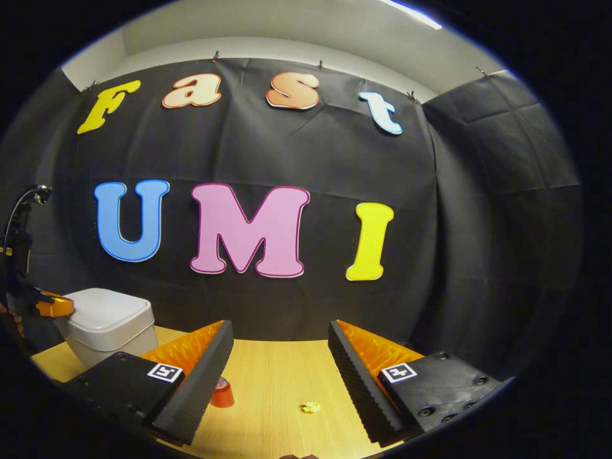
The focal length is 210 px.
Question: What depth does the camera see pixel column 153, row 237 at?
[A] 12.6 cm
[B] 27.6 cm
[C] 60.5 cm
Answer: [C] 60.5 cm

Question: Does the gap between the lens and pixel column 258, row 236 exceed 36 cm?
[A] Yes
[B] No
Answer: [A] Yes

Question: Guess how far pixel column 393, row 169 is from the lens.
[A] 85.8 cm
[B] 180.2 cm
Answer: [A] 85.8 cm

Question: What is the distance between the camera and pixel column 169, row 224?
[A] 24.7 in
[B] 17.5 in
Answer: [A] 24.7 in

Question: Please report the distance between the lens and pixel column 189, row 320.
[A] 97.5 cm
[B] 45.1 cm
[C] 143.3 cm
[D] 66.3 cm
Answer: [D] 66.3 cm

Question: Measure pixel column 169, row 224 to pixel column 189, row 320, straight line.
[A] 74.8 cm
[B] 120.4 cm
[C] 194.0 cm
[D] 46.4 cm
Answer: [D] 46.4 cm

